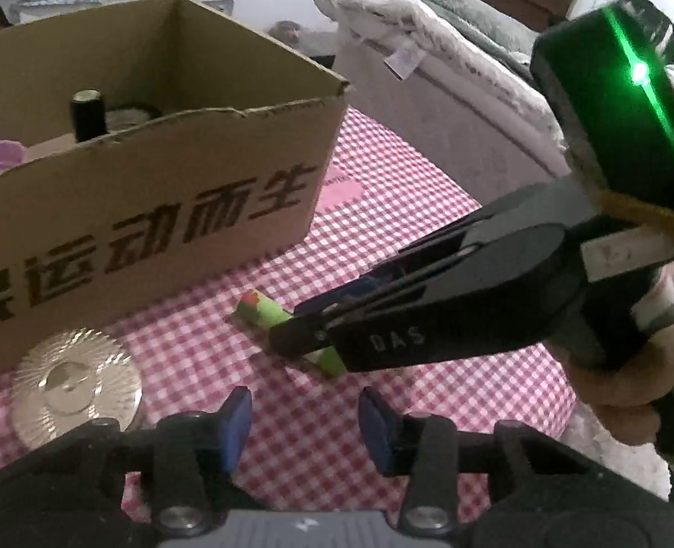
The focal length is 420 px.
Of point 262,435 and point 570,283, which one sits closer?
point 570,283

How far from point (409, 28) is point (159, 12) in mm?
471

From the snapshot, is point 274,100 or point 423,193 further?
point 423,193

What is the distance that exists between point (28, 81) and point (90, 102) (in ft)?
0.396

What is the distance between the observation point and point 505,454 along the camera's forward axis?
81 millimetres

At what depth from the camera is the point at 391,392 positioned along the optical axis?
0.222 meters

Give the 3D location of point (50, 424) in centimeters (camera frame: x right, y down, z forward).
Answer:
(-10.2, 5.3, 11.7)

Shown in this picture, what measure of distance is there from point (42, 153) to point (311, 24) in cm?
226.6

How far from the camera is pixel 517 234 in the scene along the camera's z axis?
0.413 feet

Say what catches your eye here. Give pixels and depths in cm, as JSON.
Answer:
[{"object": "tube", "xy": [265, 310], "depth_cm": 21.2}, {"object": "gold lid", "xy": [74, 385], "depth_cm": 12.8}, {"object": "bed", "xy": [442, 61], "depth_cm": 59.5}]

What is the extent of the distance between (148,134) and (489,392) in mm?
231

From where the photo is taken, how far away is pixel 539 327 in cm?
10.6

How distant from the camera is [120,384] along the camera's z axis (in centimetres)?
13.6

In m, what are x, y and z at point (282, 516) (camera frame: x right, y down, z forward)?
(-0.008, 0.039, 0.059)

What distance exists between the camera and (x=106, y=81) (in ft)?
0.943

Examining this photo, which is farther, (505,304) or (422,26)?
(422,26)

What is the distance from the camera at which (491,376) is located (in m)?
0.250

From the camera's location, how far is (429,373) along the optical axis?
0.780ft
